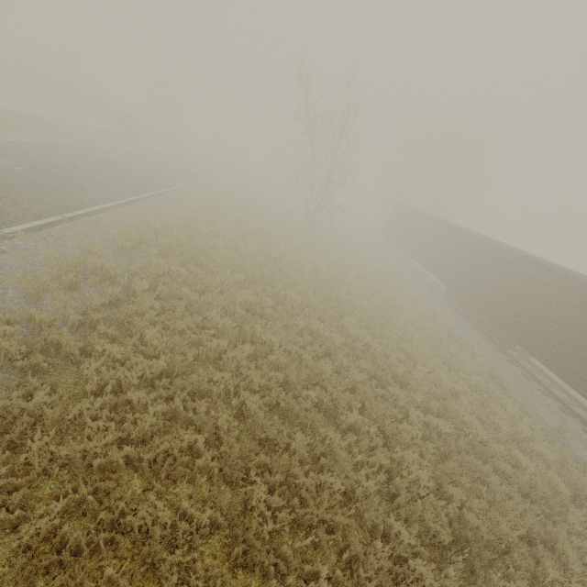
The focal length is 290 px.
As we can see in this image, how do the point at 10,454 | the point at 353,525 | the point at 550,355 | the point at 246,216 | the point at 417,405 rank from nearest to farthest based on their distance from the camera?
the point at 10,454
the point at 353,525
the point at 417,405
the point at 550,355
the point at 246,216

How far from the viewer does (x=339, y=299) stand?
47.2ft

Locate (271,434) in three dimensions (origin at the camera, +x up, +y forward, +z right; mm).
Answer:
(-2816, 5871, -450)

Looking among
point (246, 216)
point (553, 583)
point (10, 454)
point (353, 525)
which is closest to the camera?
point (10, 454)

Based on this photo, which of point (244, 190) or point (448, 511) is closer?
point (448, 511)

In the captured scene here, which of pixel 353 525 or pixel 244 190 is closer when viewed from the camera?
pixel 353 525

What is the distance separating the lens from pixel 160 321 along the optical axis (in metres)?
7.71

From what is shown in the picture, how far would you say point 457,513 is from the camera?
6.15 meters

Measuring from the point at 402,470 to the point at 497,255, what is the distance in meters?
15.2

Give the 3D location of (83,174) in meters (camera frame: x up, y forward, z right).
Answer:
(6.01, 14.85, -10.65)

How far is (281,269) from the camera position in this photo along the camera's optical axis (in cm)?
1480

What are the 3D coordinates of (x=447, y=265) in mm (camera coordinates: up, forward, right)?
(1975, 20719, 10845)

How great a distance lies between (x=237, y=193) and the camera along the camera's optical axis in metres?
27.3

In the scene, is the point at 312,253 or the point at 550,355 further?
the point at 312,253

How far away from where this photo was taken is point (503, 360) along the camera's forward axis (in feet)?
47.9

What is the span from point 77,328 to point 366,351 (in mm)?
8380

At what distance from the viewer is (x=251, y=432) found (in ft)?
19.7

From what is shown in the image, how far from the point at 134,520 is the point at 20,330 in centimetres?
457

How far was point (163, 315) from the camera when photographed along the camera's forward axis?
7852mm

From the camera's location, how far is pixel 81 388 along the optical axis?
5551 mm
